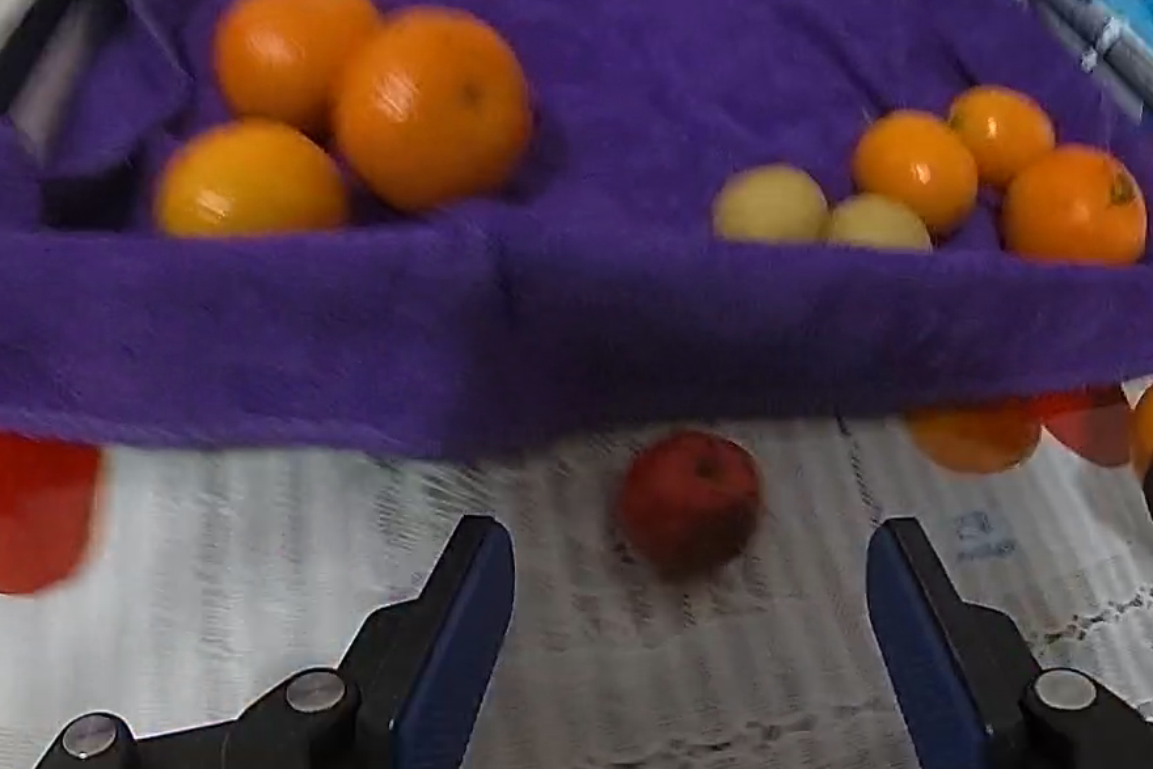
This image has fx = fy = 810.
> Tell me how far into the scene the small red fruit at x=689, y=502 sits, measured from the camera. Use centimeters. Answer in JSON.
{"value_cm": 12.7}
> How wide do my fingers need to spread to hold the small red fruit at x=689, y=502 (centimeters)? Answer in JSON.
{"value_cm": 2.4}
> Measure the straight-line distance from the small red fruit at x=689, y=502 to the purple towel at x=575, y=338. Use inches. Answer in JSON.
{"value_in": 1.3}
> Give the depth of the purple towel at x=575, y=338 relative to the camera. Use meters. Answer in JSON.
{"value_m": 0.127}
